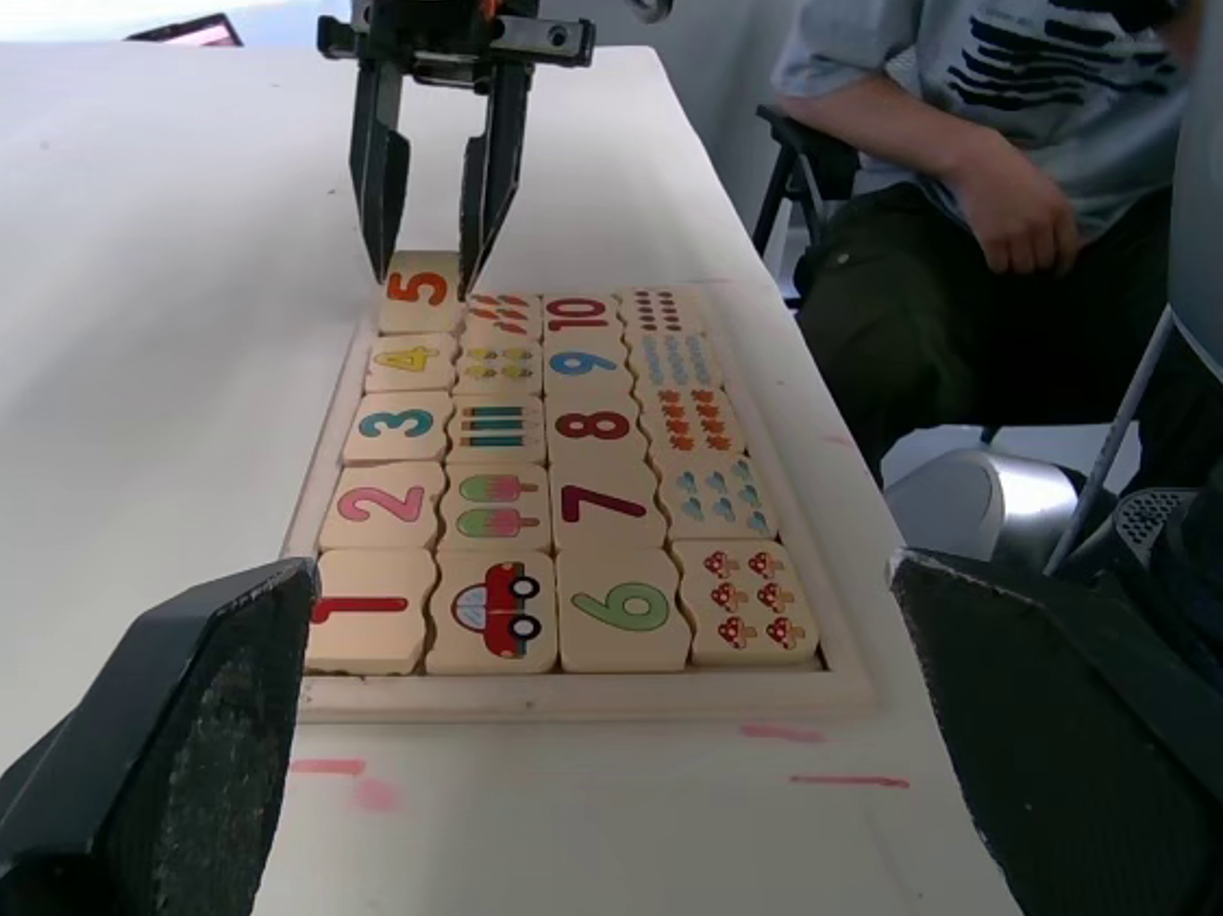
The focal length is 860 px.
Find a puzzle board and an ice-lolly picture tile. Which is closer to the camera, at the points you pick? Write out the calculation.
Puzzle board: pixel (562, 451), depth ≈ 24.0 cm
Ice-lolly picture tile: pixel (368, 612), depth ≈ 19.1 cm
Compare the depths: 19.1 < 24.0
Closer to the camera: ice-lolly picture tile
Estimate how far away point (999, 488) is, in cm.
38.9
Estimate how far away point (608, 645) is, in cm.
18.4
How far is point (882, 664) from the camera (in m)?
0.186
